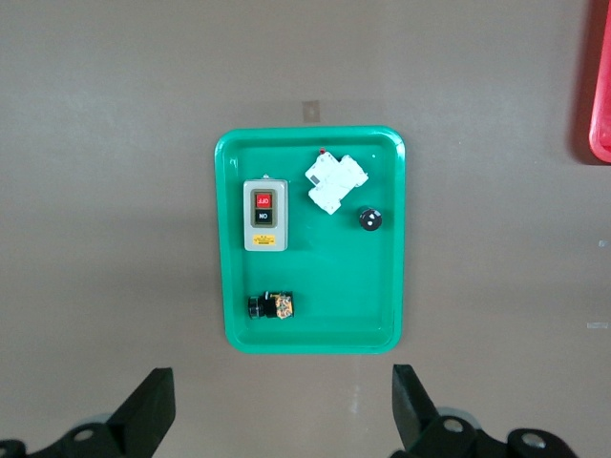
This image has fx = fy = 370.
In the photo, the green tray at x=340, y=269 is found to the right of the gripper.
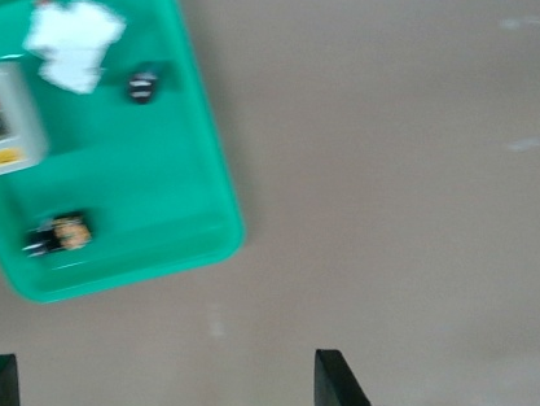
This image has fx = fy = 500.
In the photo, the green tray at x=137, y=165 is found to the left of the gripper.
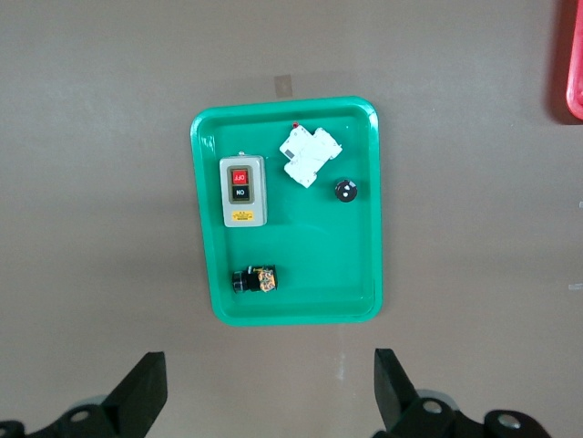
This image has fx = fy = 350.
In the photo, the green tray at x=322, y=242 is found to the right of the gripper.
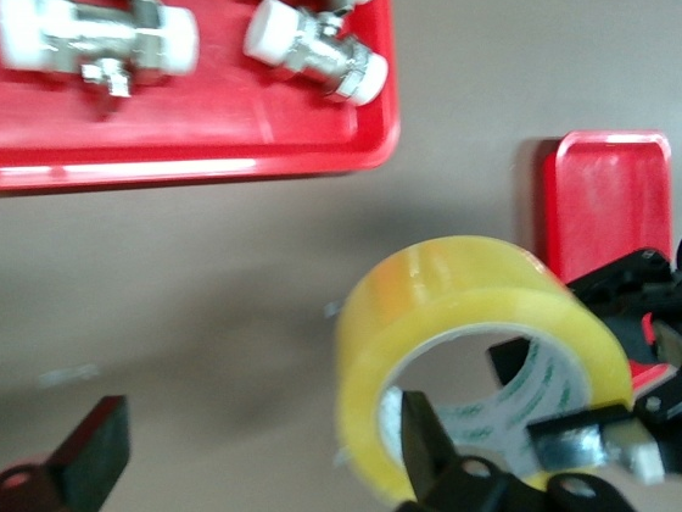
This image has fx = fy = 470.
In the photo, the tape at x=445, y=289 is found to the right of the gripper.
